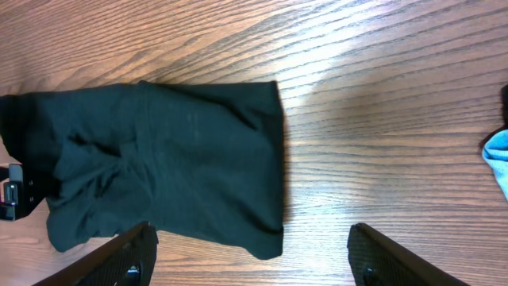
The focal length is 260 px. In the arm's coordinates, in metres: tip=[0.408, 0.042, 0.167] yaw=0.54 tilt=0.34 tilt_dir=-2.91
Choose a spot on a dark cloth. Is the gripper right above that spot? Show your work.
Dark cloth: at (161, 154)
Going straight down, the gripper lands at: (309, 123)
Gap right in the picture ≈ -0.165 m
Gap up in the picture ≈ -0.048 m
Picture right, in the arm's axes = (cos(yaw), sin(yaw)) = (cos(0.54), sin(0.54)) = (0.858, 0.514)
Picture up, in the arm's axes = (-sin(yaw), cos(yaw)) = (-0.514, 0.858)
Move = gap right × picture right + gap up × picture up = -0.165 × (0.858, 0.514) + (-0.048) × (-0.514, 0.858) = (-0.117, -0.126) m
Goal = tip + move = (0.408, 0.042) + (-0.117, -0.126) = (0.291, -0.084) m
Length of the move = √((-0.117)² + (-0.126)²) = 0.172 m
Lined up (within 0.02 m)? 0.172 ≥ 0.02, so no
